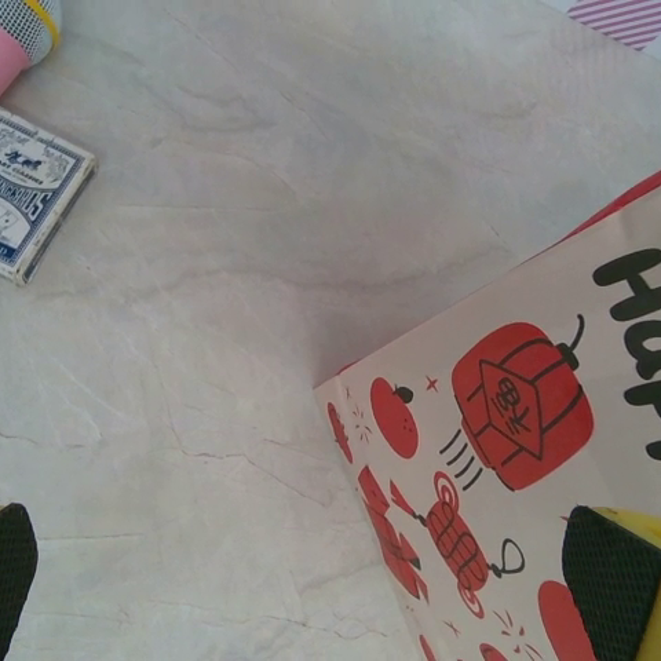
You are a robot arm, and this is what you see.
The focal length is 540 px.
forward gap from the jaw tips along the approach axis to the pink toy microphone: 29 centimeters.
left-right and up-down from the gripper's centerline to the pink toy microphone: Left by 17 centimeters; up by 9 centimeters.
